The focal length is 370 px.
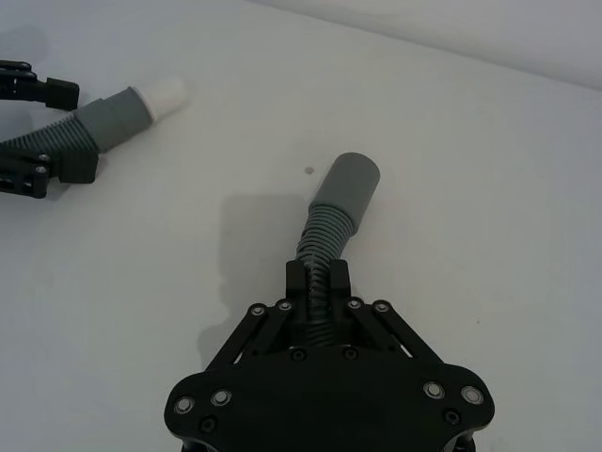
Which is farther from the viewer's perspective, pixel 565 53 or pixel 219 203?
pixel 565 53

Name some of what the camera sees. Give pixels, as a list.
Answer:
- bent hose (324,236)

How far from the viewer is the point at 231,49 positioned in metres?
0.26

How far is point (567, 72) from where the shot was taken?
27.6 centimetres

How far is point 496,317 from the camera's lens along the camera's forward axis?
0.17 m

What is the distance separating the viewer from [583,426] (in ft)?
0.49

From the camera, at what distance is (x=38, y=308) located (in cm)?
16.6

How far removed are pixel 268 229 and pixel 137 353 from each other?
0.268 ft

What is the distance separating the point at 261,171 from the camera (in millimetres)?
206

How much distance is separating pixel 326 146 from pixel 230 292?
0.331ft

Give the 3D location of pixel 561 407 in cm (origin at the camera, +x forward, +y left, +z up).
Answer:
(15.3, -10.8, -7.6)

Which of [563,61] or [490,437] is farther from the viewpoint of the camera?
[563,61]

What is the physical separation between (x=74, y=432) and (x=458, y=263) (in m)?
0.18

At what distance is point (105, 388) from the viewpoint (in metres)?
0.15

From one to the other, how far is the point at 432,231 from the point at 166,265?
0.13m

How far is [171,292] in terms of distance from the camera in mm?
172

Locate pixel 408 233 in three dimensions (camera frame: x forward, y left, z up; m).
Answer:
(0.191, -0.055, -0.004)
